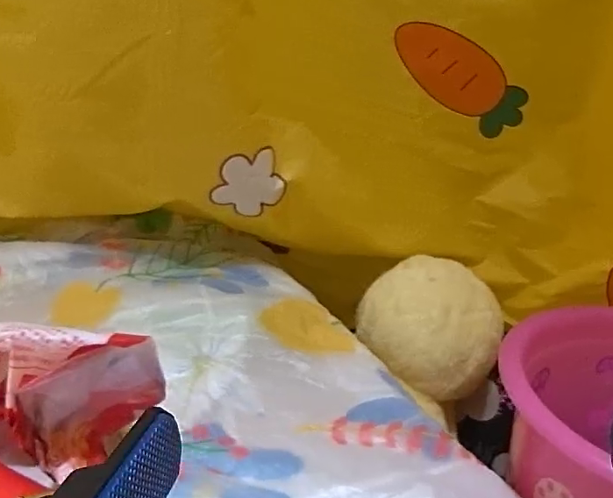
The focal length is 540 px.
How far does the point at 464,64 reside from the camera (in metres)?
0.506

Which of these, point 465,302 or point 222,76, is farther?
point 465,302

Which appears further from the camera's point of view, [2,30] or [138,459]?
[2,30]

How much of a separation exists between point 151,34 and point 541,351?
0.358m

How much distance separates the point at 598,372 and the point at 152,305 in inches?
14.25

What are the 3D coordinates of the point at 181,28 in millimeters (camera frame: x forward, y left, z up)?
(347, 92, 153)

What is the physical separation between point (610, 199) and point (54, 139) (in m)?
0.544

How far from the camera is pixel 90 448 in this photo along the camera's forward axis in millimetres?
248

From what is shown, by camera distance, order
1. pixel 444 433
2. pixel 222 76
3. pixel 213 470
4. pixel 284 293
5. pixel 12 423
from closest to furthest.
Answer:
1. pixel 12 423
2. pixel 213 470
3. pixel 444 433
4. pixel 222 76
5. pixel 284 293

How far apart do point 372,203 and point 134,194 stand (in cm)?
22.8

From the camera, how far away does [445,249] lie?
592 millimetres

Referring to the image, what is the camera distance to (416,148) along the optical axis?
1.791ft

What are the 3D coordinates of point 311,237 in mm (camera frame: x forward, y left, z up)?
(505, -5, 11)

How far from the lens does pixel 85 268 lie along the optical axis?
439 millimetres

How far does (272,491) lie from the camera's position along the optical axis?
27.0 cm

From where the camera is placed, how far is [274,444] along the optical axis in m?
0.304

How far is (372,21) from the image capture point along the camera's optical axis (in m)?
0.485

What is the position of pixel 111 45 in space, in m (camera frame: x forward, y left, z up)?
(0.348, 0.144, 0.144)

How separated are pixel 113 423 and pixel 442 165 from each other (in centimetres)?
43.1

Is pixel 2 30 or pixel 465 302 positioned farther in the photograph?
pixel 465 302

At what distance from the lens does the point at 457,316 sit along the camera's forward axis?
1.463 feet

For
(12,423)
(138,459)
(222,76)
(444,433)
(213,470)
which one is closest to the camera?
(138,459)

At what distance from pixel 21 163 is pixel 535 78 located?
0.510m
